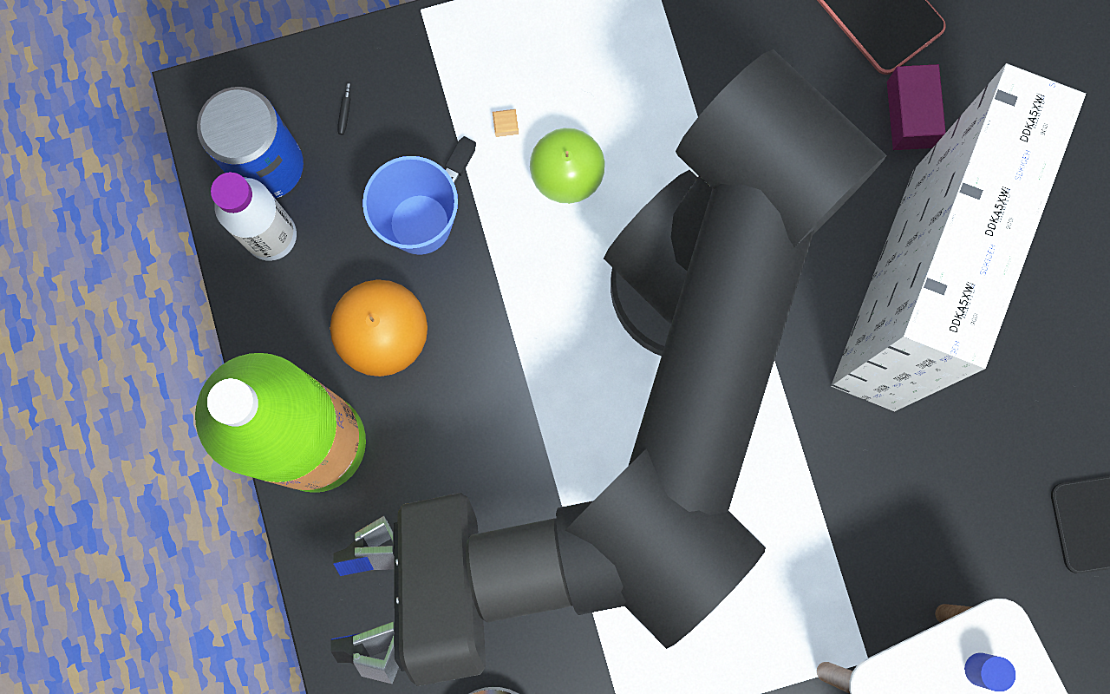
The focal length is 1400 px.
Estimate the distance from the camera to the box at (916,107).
1.22 metres

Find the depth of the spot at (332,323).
1.18 metres

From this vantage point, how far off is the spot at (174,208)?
1.91 metres

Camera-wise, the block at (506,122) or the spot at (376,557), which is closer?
The spot at (376,557)

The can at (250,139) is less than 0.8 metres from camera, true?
Nope

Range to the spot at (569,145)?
1.20 metres

